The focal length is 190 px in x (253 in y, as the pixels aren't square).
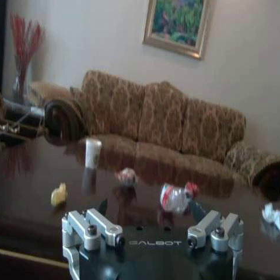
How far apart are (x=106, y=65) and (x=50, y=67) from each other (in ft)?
2.497

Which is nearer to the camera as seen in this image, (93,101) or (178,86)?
(93,101)

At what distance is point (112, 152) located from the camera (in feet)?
4.049

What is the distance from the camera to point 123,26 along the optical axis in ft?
8.341

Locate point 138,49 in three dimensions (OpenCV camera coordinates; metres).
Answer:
(-0.014, -0.921, 2.576)

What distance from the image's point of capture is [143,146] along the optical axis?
6.633 ft

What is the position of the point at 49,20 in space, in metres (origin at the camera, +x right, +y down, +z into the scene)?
(-1.201, -1.192, 2.523)

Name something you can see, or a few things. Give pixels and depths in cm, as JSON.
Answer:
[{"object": "cup", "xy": [92, 153], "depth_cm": 89.7}]

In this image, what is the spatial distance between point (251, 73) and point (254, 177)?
135.3 cm

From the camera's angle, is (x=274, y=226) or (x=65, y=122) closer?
(x=274, y=226)

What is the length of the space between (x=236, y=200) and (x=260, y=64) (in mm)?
2177

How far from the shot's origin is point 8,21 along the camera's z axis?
8.242 feet

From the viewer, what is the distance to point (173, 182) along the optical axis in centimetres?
101.9

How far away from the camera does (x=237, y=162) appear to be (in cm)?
206.9

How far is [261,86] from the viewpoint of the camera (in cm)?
263.1

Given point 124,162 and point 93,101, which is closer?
point 124,162

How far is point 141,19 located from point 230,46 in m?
1.230

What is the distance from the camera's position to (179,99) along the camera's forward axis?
93.55 inches
